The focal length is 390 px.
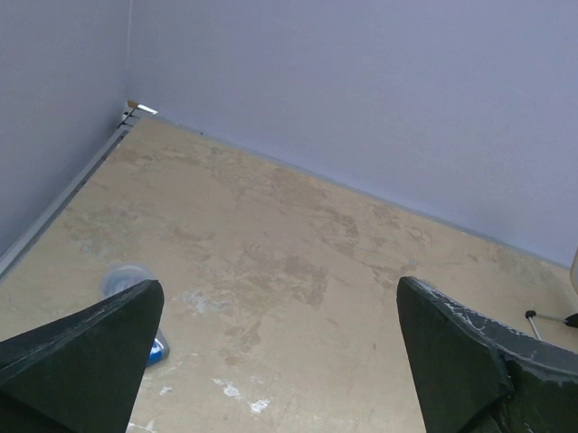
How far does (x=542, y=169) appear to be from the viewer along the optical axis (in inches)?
28.58

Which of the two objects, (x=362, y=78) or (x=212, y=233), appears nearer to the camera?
(x=212, y=233)

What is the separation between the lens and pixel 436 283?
2.233 ft

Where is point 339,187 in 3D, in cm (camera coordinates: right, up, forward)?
(10.2, 5.8, 77.9)

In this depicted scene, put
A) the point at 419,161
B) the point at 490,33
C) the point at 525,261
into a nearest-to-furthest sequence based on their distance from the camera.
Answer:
the point at 490,33 < the point at 419,161 < the point at 525,261

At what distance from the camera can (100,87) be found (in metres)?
0.633

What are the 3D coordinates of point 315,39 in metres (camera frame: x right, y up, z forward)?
(0.043, 0.289, 0.634)

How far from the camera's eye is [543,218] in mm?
801

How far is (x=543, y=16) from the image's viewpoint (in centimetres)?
55.9

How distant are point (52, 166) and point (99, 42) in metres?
0.197

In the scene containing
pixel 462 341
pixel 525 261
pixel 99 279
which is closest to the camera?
pixel 462 341

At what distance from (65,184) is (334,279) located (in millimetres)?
436

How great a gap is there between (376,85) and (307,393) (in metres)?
0.504

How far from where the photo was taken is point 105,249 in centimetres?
52.2

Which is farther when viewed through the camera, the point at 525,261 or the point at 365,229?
the point at 525,261

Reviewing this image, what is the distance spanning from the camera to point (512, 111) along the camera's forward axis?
66.2 centimetres

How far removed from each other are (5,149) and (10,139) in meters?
0.012

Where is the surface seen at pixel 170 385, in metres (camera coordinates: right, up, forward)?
(-0.132, -0.188, 0.434)

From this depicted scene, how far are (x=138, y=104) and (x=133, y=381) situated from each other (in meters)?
0.744

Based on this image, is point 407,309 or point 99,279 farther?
point 99,279

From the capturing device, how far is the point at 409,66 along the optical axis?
2.099 feet

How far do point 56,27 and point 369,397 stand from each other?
59.9cm

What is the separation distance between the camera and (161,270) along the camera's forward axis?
0.527m
